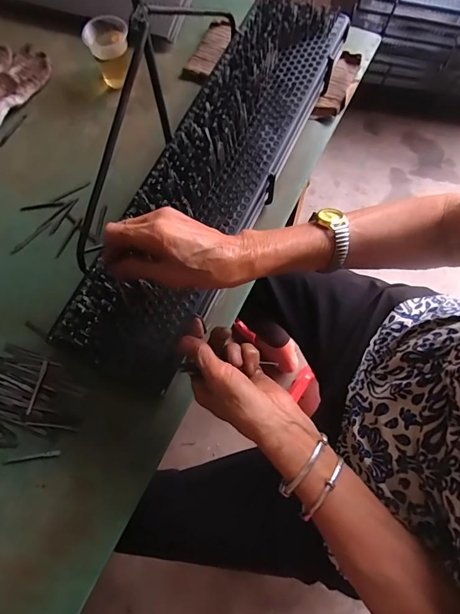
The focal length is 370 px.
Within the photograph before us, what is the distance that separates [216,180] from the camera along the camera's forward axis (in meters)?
0.489

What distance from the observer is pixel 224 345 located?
1.249ft

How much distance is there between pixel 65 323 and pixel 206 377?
18.0 centimetres

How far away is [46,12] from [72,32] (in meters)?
0.052

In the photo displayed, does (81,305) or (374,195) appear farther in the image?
(374,195)

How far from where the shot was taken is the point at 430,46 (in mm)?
1196

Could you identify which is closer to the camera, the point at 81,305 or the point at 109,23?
the point at 81,305

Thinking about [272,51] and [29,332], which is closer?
[29,332]

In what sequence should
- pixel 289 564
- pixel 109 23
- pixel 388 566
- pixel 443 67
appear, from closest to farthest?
1. pixel 388 566
2. pixel 289 564
3. pixel 109 23
4. pixel 443 67

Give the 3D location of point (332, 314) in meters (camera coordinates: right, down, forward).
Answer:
(0.148, 0.012, 0.547)

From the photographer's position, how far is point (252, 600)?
0.864 m

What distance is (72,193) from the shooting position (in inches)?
22.14

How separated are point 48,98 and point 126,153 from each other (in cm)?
18.6

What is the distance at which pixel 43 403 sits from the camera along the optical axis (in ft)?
1.461

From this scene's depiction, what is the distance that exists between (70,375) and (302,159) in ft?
1.488

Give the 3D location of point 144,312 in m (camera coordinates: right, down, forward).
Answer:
(-0.097, 0.007, 0.421)

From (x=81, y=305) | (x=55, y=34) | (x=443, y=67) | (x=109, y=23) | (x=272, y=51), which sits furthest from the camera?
(x=443, y=67)

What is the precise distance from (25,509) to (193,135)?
1.613ft

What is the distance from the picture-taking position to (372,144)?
4.550 feet

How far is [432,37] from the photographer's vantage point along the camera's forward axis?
3.838 feet

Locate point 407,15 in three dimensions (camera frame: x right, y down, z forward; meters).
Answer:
(0.499, -0.821, 1.131)

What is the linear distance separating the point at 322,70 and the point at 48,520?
0.683 m

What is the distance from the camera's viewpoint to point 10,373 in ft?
1.502
